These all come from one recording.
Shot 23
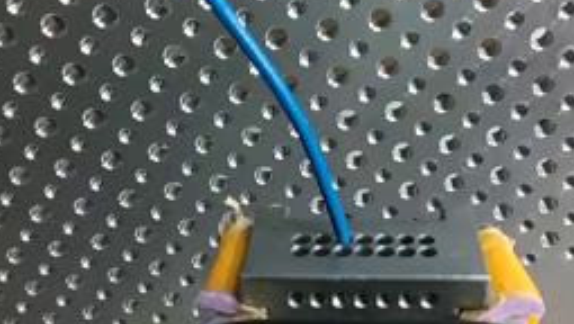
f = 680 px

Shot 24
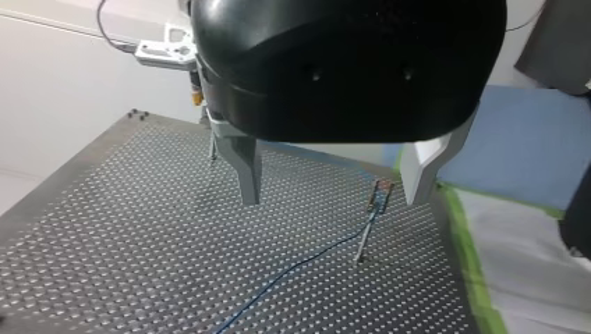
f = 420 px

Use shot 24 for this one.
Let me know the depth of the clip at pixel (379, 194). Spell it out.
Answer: seventy-three centimetres
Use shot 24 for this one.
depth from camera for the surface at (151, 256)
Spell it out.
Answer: sixty-seven centimetres
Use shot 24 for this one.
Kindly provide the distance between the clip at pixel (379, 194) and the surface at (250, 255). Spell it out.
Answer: twenty-five centimetres
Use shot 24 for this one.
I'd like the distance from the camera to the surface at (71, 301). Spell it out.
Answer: fifty-seven centimetres
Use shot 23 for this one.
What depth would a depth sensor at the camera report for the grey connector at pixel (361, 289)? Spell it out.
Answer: eleven centimetres
